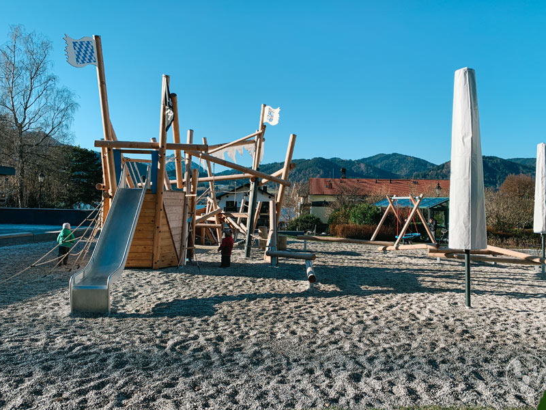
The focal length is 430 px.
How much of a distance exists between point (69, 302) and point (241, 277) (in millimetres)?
3728

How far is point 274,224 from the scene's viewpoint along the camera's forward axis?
1162cm

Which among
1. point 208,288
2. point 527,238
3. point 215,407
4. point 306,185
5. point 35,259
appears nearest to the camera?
point 215,407

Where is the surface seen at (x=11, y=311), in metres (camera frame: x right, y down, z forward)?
(-3.62, 1.47, 5.91)

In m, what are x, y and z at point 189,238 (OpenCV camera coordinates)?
(-2.21, 0.90, 11.27)

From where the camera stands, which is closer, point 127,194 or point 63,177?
point 127,194

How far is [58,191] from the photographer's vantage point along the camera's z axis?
38.9 m

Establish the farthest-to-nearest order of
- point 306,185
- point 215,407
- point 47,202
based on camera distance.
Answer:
1. point 306,185
2. point 47,202
3. point 215,407

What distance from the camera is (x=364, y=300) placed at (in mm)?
7199

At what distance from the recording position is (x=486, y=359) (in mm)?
4363

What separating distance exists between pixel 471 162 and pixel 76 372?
19.1 feet

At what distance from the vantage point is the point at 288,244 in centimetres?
1808

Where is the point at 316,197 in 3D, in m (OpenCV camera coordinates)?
(4.89, -0.88, 48.00)

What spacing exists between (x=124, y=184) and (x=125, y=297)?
374 centimetres

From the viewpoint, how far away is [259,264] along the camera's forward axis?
1109 cm

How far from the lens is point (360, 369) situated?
4.05 metres

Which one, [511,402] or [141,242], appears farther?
[141,242]

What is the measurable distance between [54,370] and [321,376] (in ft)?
7.92

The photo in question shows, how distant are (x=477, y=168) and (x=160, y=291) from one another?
5553 mm

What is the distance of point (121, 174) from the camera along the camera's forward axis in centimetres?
965

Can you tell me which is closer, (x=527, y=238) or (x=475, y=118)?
(x=475, y=118)

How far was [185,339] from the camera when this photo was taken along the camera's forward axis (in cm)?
485

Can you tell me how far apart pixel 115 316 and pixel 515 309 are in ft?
20.0
